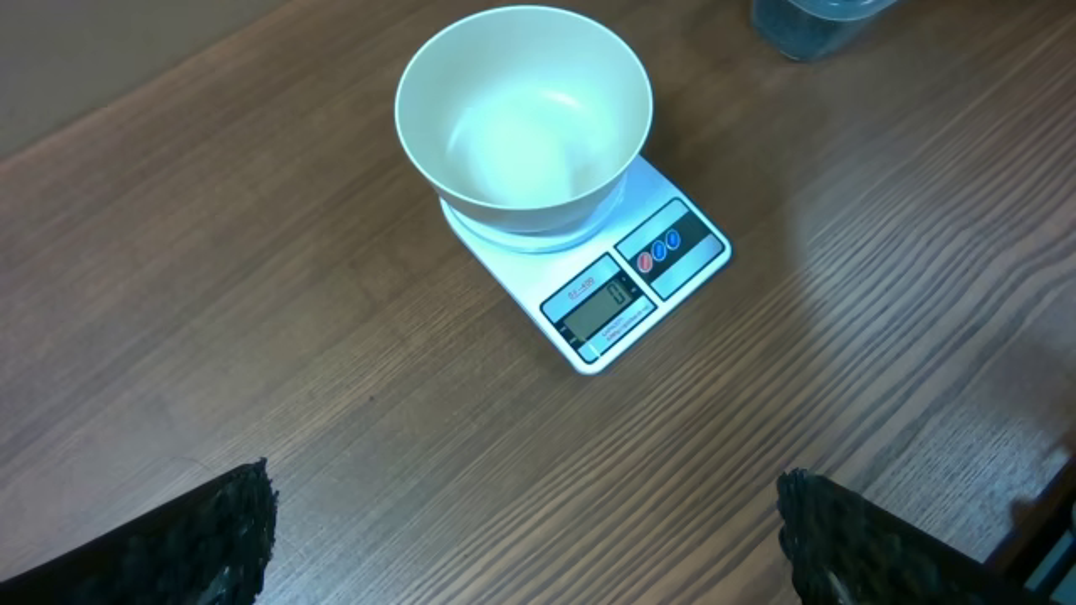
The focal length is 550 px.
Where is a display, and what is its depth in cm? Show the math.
Position in the image: (611, 299)
Opposite edges: (571, 332), (622, 288)
Apparent size = sqrt((622 - 571)**2 + (332 - 288)**2) = 67 px
Real size ~ 4.9 cm
Distance = focal length * real size / apparent size = 550 * 4.9 / 67 = 40.2 cm
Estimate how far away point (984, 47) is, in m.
0.495
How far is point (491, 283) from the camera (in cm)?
41.9
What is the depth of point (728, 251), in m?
0.408
